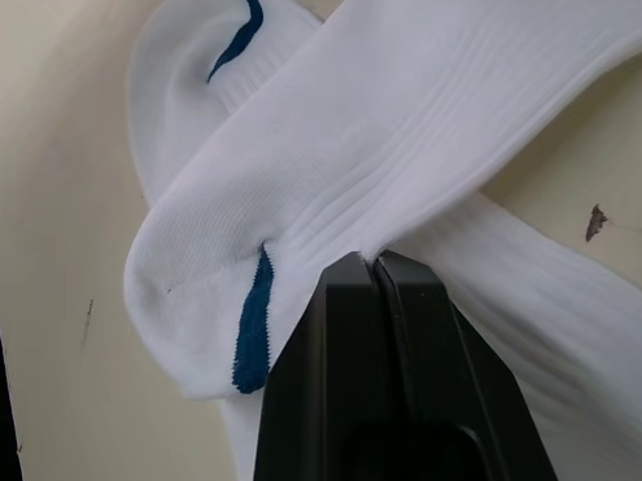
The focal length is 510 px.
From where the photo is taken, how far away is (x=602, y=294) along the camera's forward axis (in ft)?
0.304

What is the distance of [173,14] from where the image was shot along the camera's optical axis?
7.57 inches

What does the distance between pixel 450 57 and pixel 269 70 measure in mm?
60

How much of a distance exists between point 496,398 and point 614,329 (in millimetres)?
41

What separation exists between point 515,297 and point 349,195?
3.9 centimetres

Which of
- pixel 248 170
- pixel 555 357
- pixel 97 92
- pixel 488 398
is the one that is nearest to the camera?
pixel 488 398

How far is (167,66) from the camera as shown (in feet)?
0.596

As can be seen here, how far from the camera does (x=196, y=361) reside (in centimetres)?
11.4

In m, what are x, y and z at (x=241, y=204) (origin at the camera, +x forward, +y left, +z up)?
(0.117, 0.018, 0.008)

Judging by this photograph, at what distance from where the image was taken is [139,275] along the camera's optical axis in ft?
0.414

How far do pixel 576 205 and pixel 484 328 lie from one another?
3.3cm

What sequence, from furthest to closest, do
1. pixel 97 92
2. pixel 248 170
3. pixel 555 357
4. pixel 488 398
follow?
pixel 97 92 > pixel 248 170 > pixel 555 357 > pixel 488 398

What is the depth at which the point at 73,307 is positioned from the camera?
7.11 inches

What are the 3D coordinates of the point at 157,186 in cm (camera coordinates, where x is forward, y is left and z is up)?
(15.7, 5.1, 1.7)

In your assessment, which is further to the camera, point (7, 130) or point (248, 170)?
point (7, 130)

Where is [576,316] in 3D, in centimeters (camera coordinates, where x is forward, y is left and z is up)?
(9.2, -4.6, -1.4)

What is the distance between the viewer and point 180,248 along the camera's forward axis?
4.79 inches

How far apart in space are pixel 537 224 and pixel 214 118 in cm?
9.8

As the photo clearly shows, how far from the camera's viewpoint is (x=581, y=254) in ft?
0.319

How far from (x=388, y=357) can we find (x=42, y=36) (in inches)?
11.97

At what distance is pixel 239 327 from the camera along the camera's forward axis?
0.110 metres

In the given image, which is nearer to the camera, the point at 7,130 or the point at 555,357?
the point at 555,357
